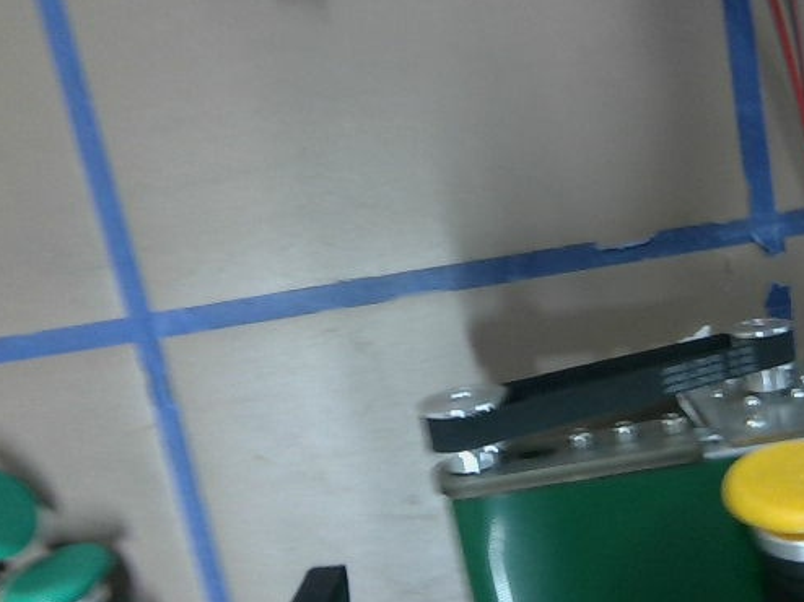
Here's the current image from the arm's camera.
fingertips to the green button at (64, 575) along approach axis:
13 centimetres
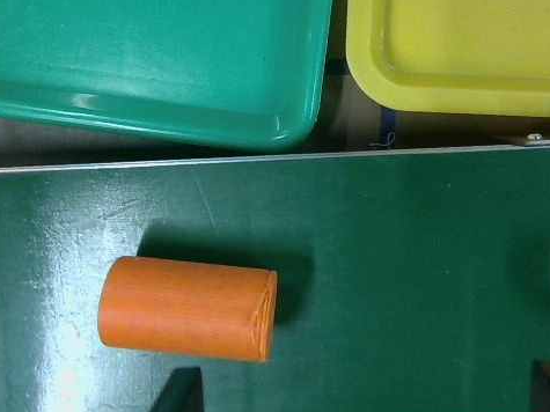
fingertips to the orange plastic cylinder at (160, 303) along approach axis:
10 centimetres
